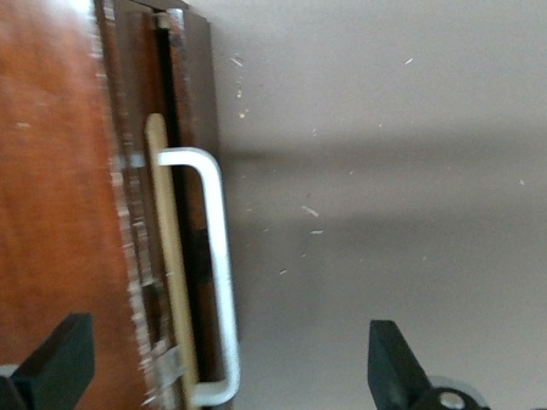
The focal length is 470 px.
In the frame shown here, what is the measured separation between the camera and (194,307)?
12.05 inches

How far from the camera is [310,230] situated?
435 mm

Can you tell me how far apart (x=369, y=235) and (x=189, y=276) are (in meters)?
0.198

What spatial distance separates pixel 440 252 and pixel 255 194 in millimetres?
175

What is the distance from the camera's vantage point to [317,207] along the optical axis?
0.428 metres

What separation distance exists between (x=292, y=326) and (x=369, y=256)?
10.2cm

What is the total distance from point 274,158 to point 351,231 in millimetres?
97

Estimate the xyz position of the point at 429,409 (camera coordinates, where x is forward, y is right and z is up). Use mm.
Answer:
(108, 34, -44)

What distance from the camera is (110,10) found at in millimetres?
194

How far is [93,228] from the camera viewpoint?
0.211m

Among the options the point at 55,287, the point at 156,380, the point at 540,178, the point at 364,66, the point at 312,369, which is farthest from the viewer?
the point at 312,369

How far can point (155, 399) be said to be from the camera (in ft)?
0.798

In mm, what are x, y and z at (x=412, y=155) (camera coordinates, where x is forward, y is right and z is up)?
(412, 118, 43)

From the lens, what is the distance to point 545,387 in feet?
1.590

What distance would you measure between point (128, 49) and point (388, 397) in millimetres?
176

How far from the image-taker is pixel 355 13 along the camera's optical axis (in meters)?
0.375

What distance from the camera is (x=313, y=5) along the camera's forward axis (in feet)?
1.225

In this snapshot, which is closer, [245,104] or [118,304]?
[118,304]

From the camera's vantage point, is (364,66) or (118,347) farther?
(364,66)

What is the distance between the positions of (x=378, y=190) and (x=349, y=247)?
5.9 cm

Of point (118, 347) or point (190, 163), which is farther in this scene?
point (190, 163)

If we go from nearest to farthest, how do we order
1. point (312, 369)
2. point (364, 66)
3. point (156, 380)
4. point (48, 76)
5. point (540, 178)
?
1. point (48, 76)
2. point (156, 380)
3. point (364, 66)
4. point (540, 178)
5. point (312, 369)

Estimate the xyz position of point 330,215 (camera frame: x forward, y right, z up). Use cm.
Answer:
(43.1, 5.0, -0.9)
